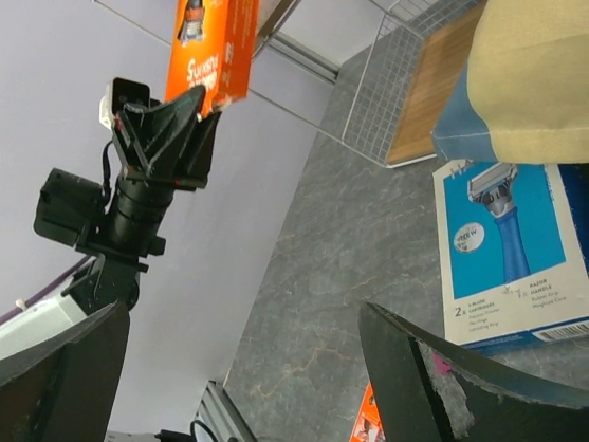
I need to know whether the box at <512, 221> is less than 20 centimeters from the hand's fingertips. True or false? false
